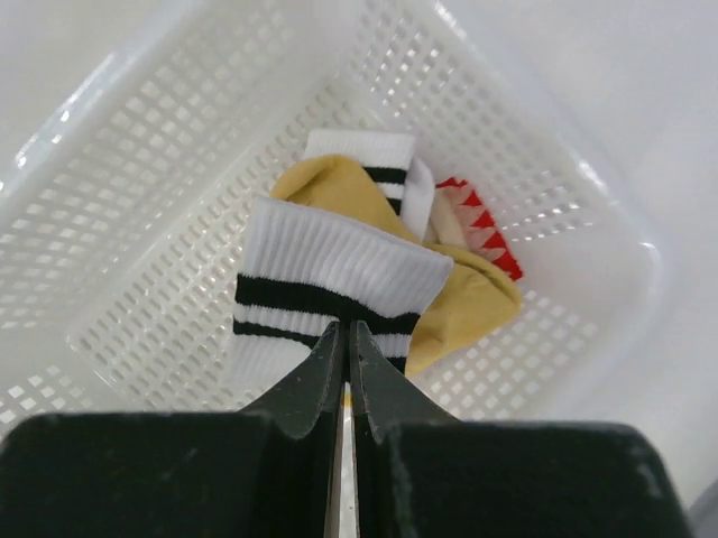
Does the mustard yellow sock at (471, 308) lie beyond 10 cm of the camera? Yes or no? yes
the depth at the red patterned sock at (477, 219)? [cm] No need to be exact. 27 cm, roughly.
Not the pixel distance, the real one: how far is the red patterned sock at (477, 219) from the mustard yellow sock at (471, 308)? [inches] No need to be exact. Estimated: 2 in.
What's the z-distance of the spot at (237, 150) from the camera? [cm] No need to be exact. 29 cm from the camera.
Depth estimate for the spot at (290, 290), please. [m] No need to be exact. The camera is 0.16 m from the spot at (290, 290).
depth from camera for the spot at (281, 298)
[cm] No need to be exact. About 16 cm from the camera.
